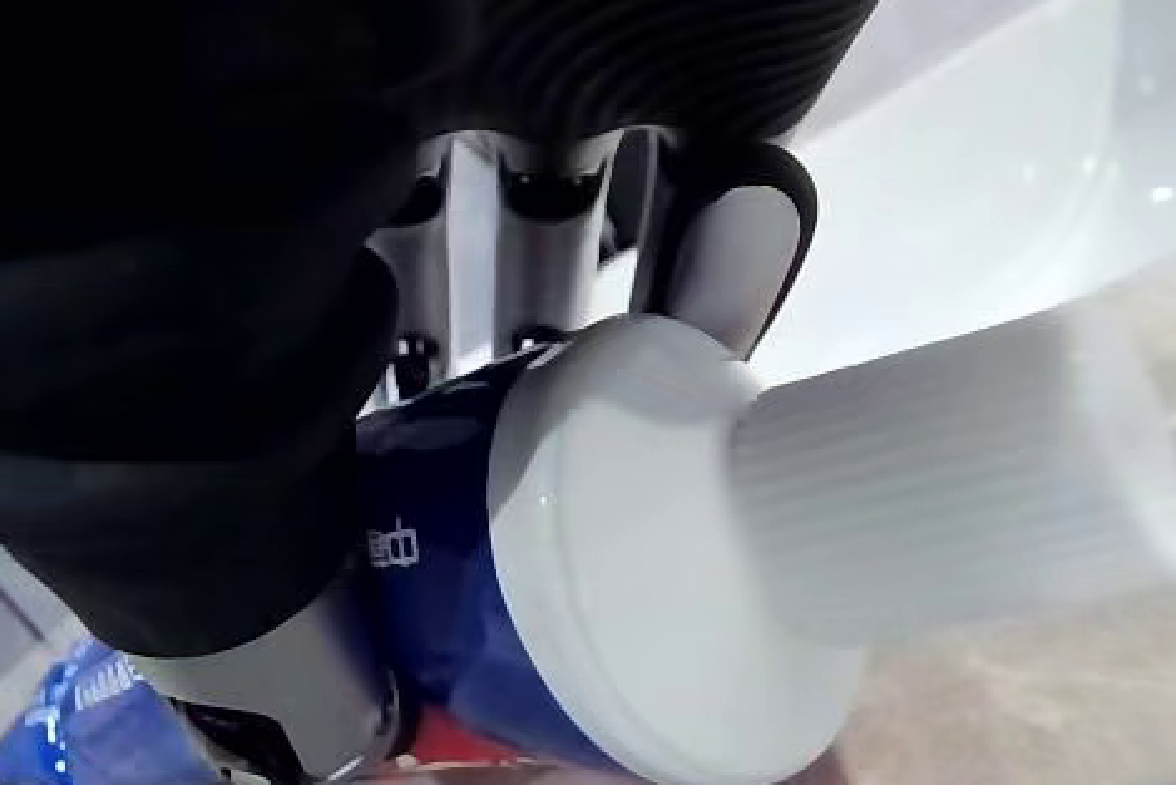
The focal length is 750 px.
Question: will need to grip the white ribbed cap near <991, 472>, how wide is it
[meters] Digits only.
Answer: 0.025

